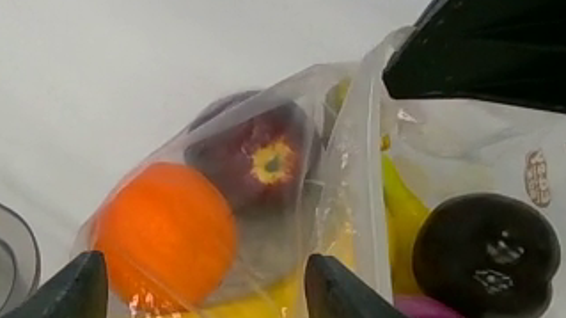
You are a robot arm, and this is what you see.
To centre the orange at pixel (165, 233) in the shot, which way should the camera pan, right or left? left
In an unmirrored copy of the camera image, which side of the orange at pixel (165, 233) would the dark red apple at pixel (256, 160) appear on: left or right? right
